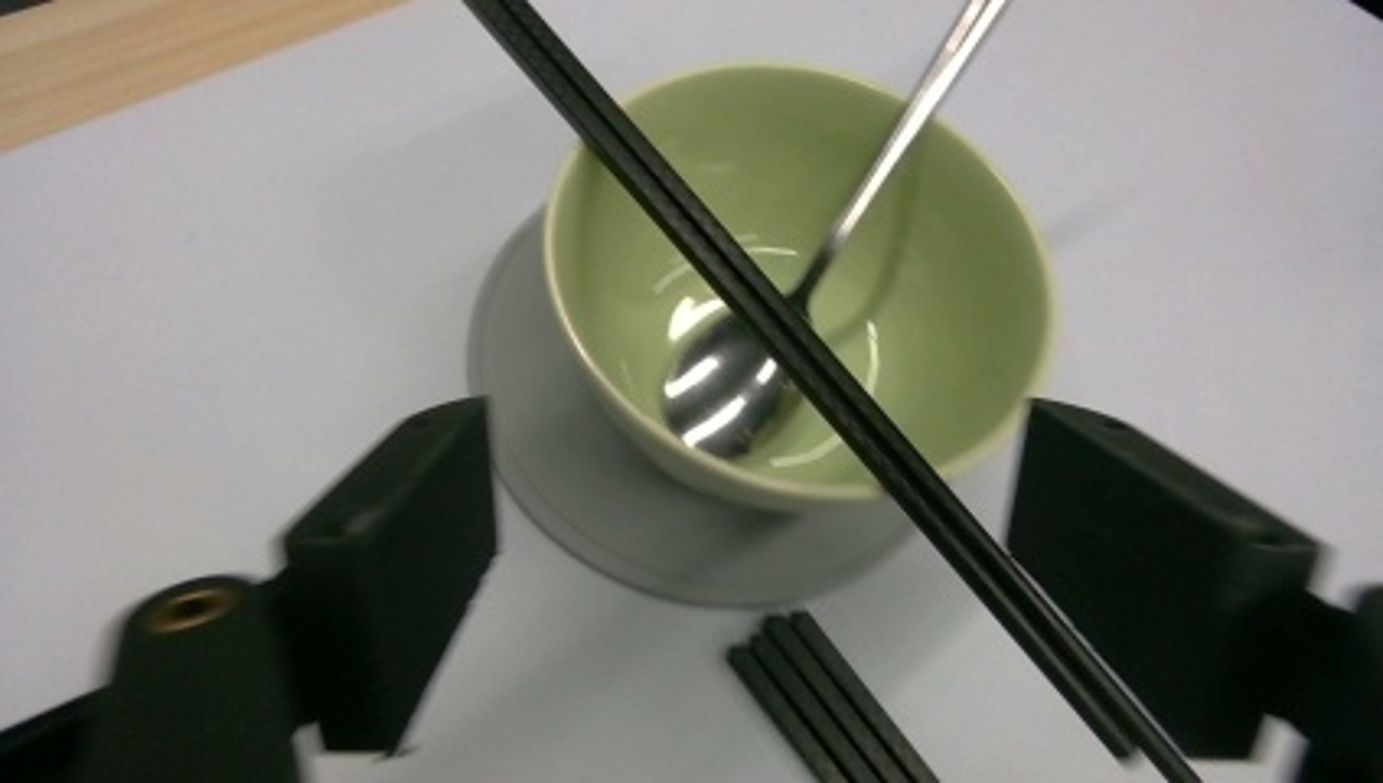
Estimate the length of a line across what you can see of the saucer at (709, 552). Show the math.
True size ≈ 13.0 cm
Edges: (475, 317), (809, 593)
Size in the image = √((809 − 475)² + (593 − 317)²) = 433 px
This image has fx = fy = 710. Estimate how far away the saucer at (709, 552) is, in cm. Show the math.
Distance from the camera = focal length × true size / size in the image = 710 × 13.0 / 433 = 21.3 cm
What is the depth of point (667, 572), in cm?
19.4
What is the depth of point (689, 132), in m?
0.197
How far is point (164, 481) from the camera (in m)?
0.192
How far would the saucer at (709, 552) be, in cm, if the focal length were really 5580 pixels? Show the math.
Distance from the camera = focal length × true size / size in the image = 5580 × 13.0 / 433 = 167.5 cm
